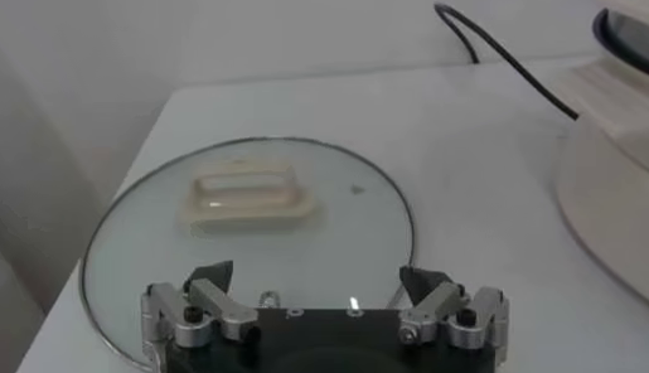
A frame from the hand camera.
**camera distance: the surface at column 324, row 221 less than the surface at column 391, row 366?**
no

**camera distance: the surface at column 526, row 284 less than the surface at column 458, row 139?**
yes

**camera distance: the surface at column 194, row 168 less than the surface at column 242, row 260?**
no

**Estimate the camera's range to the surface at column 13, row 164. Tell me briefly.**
Estimated at 0.673 metres.

